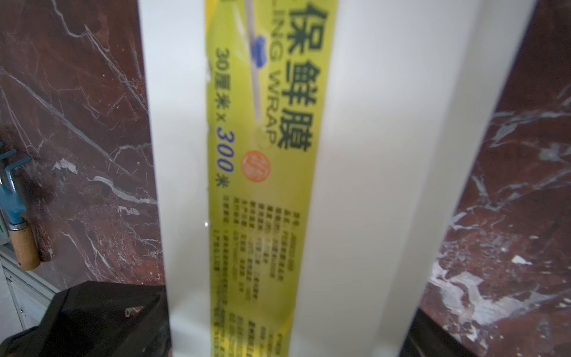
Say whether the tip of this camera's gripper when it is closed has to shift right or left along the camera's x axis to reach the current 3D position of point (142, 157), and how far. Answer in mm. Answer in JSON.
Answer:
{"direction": "left", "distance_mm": 142}

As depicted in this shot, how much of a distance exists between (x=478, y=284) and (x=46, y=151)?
467mm

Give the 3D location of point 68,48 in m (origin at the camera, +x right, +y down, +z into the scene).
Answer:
(-0.214, -0.124, 0.203)

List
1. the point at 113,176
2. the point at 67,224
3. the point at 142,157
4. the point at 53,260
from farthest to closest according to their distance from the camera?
the point at 53,260 → the point at 67,224 → the point at 113,176 → the point at 142,157

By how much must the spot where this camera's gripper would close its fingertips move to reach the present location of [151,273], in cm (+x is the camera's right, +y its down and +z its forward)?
(-16.0, 5.9, 15.6)

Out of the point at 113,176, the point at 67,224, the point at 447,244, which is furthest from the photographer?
the point at 67,224

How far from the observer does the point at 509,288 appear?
12.5 cm

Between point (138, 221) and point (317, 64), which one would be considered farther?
point (138, 221)

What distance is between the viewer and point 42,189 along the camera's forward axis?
291 mm

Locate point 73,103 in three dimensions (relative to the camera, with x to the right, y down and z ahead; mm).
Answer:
(-228, -79, 222)

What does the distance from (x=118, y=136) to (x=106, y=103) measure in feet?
0.10

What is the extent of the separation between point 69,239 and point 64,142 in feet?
0.48

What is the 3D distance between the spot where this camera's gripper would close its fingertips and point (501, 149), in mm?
140

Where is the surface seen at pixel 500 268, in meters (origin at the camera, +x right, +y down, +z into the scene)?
(0.138, 0.052, 0.124)

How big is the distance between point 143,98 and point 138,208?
0.376 feet

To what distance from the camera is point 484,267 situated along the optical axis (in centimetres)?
12.7

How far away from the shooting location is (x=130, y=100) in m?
0.19

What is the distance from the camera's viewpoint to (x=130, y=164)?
0.706 ft

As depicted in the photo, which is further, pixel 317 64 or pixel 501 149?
pixel 501 149

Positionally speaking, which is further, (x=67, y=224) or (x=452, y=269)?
(x=67, y=224)

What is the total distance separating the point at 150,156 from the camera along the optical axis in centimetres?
20.2

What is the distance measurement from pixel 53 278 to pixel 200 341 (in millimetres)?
475

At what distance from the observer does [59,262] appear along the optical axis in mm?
333

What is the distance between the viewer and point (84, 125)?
225 millimetres

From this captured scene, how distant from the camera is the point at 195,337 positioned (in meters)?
0.08

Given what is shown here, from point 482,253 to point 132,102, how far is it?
0.978 ft

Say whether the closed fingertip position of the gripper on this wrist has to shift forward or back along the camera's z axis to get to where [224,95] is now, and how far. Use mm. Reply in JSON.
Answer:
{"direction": "back", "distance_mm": 43}
